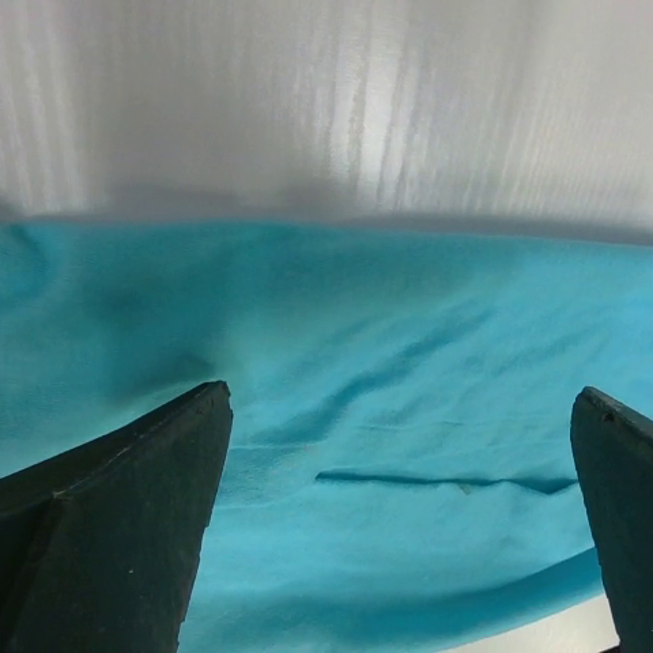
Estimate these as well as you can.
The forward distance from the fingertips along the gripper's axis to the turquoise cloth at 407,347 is 0.032 m.
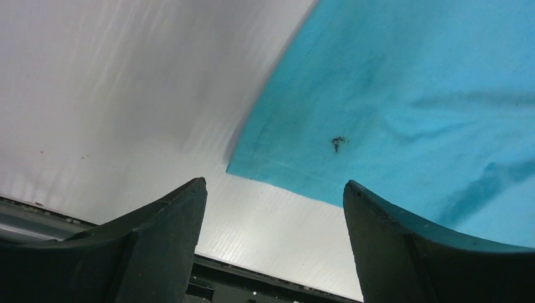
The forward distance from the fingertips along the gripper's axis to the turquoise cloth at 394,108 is 0.064 m.
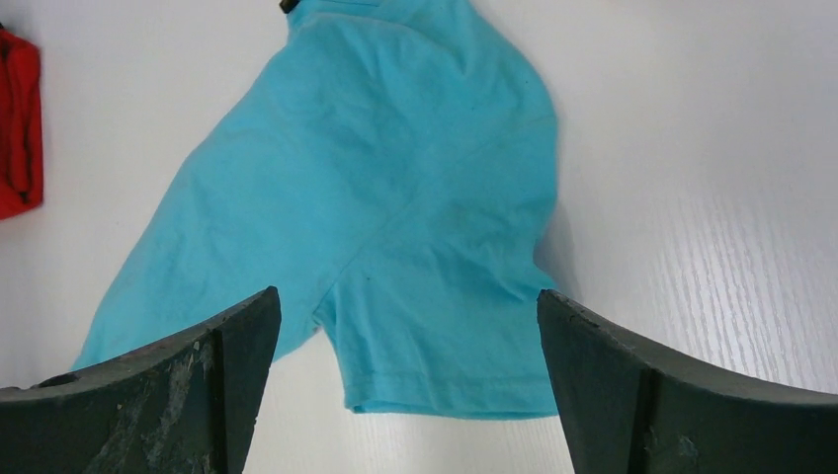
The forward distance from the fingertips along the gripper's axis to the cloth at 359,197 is 0.137 m.
